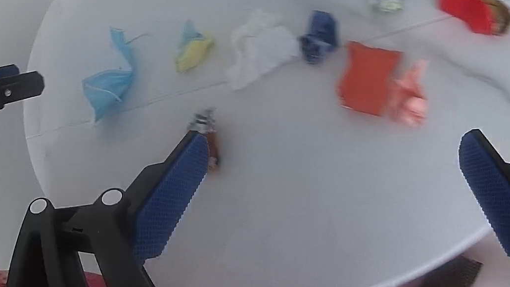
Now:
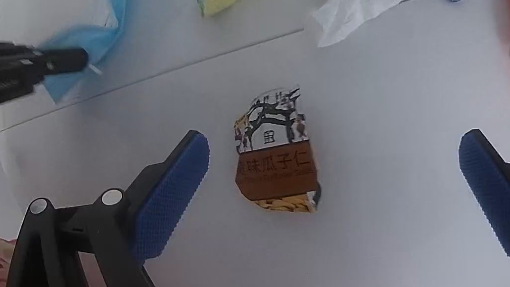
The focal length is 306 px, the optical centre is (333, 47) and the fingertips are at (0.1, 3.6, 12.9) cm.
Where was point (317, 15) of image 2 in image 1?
[228, 72]
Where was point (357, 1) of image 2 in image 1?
[252, 65]
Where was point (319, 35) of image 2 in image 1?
[231, 83]
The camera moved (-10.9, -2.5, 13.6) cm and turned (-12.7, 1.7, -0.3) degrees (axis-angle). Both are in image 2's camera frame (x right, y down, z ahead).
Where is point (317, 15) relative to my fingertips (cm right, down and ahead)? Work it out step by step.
Same point in image 1: (228, 72)
Lens distortion: too large to triangulate
Depth by eye ≈ 16.8 cm
Right of the camera = (x − centre x) × depth ÷ focal length = (317 − 333) × 16.8 ÷ 306 = -0.9 cm
Down from the camera = (y − centre y) × depth ÷ focal length = (15 − 47) × 16.8 ÷ 306 = -1.8 cm
From the fingertips = (right, down, depth) − fingertips = (-0.9, -1.8, 16.8) − (0.1, 3.6, 12.9) = (-1.0, -5.4, 3.9) cm
Would the fingertips close on that exact spot? no
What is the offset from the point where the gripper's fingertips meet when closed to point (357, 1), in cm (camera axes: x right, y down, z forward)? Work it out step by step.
Same point in image 1: (252, 65)
Lens distortion: small
With the camera's turn undone = (252, 65) rotated by (12.7, -1.7, 0.3) degrees = (241, -4)
Disparity in x = 241 − 357 = -116 px
Pixels from centre = 241 − 333 = -92 px
Depth = (focal length × move right − pixels from centre × move ahead) ÷ disparity = (306 × (-10.9) − (-92) × 13.6) ÷ (-116) = (-3335.4 − (-1251.2)) ÷ (-116) = -2084.2 ÷ (-116) = 18.0 cm
Right of the camera = (x − centre x) × depth ÷ focal length = (357 − 333) × 18.0 ÷ 306 = 1.4 cm
Down from the camera = (y − centre y) × depth ÷ focal length = (1 − 47) × 18.0 ÷ 306 = -2.7 cm
From the fingertips = (right, down, depth) − fingertips = (1.4, -2.7, 18.0) − (0.1, 3.6, 12.9) = (1.3, -6.3, 5.1) cm
Would the fingertips close on that exact spot? no
